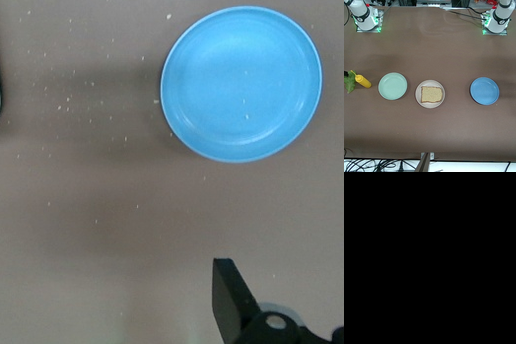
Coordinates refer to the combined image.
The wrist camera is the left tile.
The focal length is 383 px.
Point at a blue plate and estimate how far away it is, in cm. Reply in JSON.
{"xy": [241, 84], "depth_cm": 49.4}
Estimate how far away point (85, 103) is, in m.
0.52
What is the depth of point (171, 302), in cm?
61.8
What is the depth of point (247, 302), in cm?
11.5
